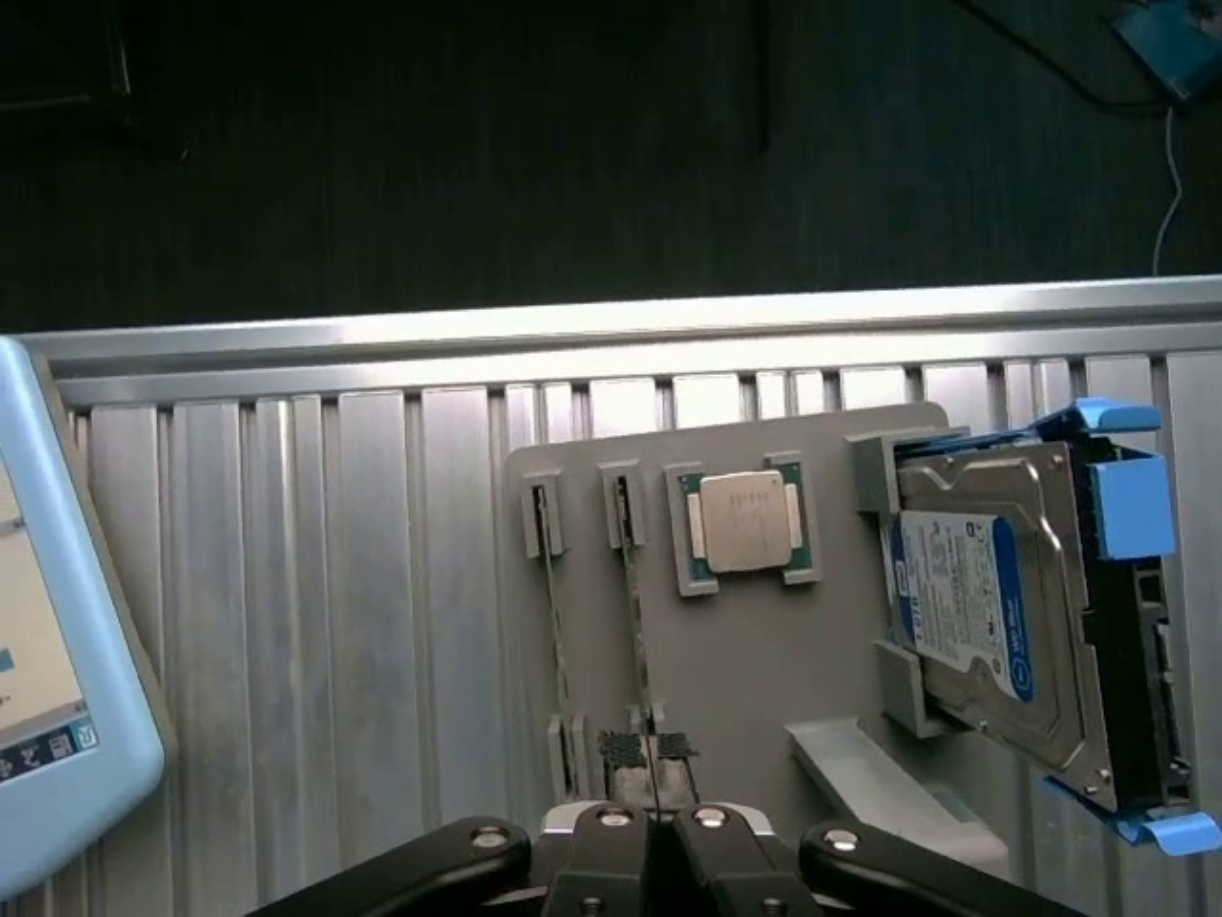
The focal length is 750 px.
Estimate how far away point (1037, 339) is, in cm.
36.0
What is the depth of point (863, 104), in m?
1.242
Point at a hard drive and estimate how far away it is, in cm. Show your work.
Location: (1037, 639)
Endpoints: (1007, 447), (1049, 772)
Size in the image = sqrt((1049 - 1007)^2 + (772 - 447)^2) = 328 px
Actual size ≈ 9.9 cm
Distance from the camera = focal length * actual size / size in the image = 750 * 9.9 / 328 = 22.6 cm
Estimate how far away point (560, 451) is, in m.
0.349
